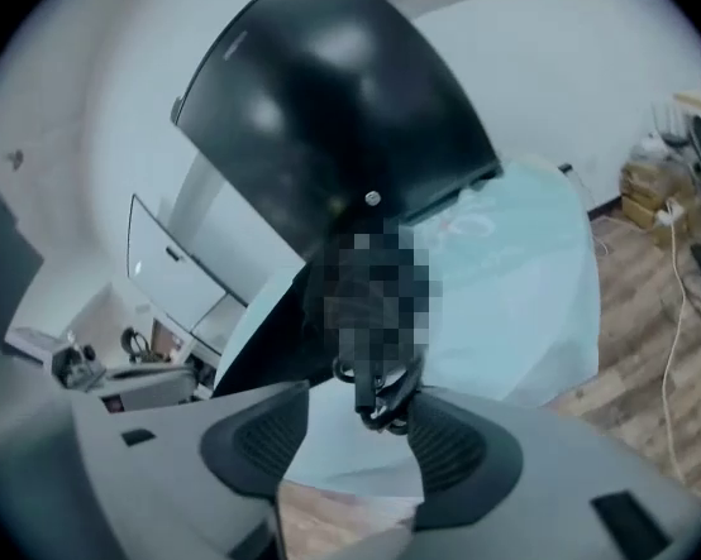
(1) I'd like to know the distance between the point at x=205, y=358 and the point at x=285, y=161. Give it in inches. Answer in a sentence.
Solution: The real-world distance between the point at x=205, y=358 and the point at x=285, y=161 is approximately 108.4 in.
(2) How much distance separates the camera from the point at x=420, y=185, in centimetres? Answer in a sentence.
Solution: Measured from the camera, the point at x=420, y=185 is 26.4 cm away.
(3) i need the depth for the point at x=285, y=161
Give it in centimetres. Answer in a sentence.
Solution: The z-distance from the camera to the point at x=285, y=161 is 27.4 cm.
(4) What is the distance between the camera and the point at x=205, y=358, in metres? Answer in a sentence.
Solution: Along the camera's viewing axis, the point at x=205, y=358 is 2.008 m out.
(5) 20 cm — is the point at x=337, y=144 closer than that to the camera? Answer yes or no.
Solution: No.
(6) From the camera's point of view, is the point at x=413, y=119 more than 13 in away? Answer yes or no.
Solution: No.
